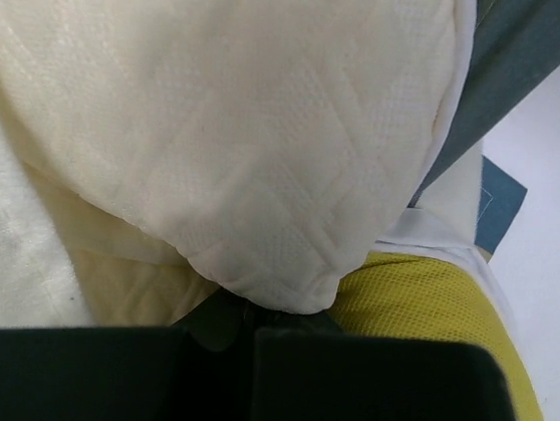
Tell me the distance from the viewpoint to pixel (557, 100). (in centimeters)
24.4
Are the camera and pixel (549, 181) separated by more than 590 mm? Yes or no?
No.
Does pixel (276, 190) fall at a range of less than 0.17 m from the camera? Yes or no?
Yes.
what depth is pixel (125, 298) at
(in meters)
0.134
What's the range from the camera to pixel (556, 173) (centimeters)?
24.5
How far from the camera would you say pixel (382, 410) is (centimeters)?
3.0
